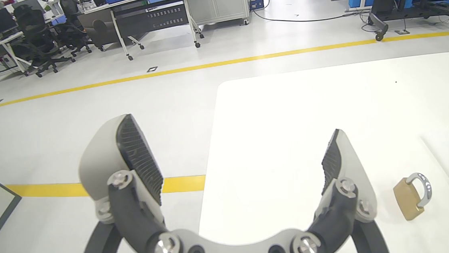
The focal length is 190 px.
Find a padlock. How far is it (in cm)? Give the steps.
Location: (411, 200)
Edges: (405, 177), (423, 212)
Size in pixels = √((423 − 405)² + (212 − 177)²) = 39 px
Actual size ≈ 4.4 cm
Depth = focal length × actual size / size in pixels = 190 × 4.4 / 39 = 21.4 cm
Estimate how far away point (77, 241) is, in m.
1.006
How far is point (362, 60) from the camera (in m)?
1.750
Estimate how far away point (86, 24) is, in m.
2.974
